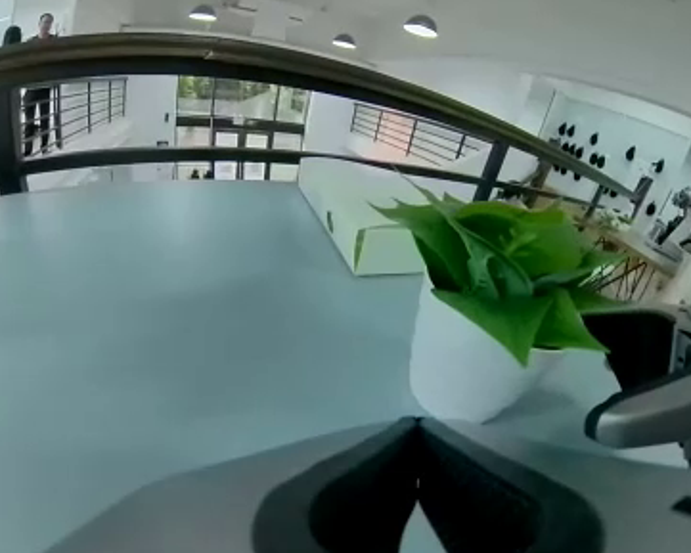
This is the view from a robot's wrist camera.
Prompt: Point x=651, y=408 or point x=483, y=37: which one is nearer the camera?
Response: Point x=651, y=408

Prompt: Checking: how far is point x=324, y=117 from my camera right now, in m?
Response: 6.52 metres

Prompt: camera to point x=278, y=123 distance pls
Report lengths in m.
Response: 6.72 metres

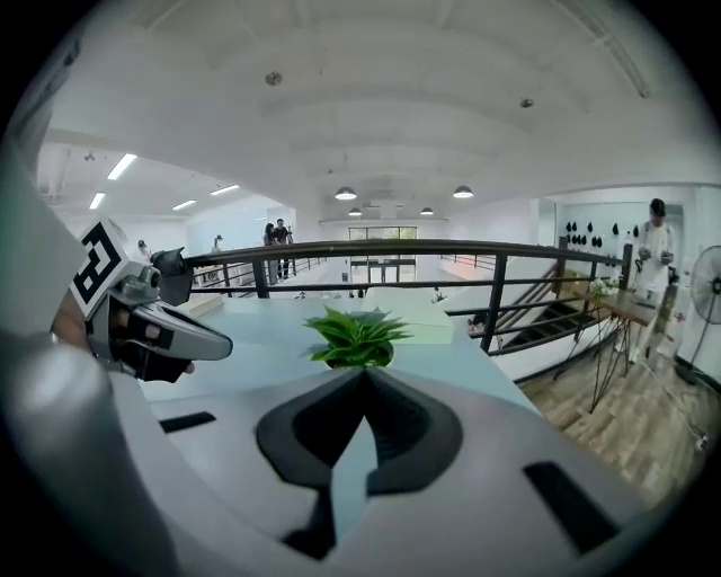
Prompt: Point x=488, y=174 or point x=263, y=179: which one is nearer the camera?
Response: Point x=263, y=179

Prompt: Checking: how far is point x=383, y=157 from my camera right now, in m?
Response: 3.77 metres

Prompt: camera to point x=310, y=162 distance pls
Report lengths in m.
Response: 3.84 metres

